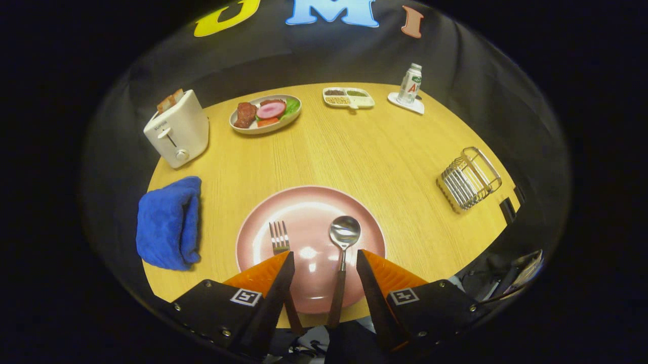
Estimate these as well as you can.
Give me the direct distance from the point at <418, 177> to the point at <236, 153>. [centimeters] Roughly is fine. Number only.
40
How much depth separates the point at <219, 197> from the point at <236, 153> (centimeters)? Roughly is fine. Number only.
7
the depth at the point at <363, 100> (centimeters)? Roughly is fine. Number only.
46
Is the point at <421, 191> located more distant from the camera compared to the point at <417, 290>? (Y/N)
Y
Depth estimate for the point at <287, 84>, please. [centimeters] Roughly is fine. Number only.
56
What depth does the camera see the point at <418, 177> at (centimeters)? Roughly is fine. Number only.
30
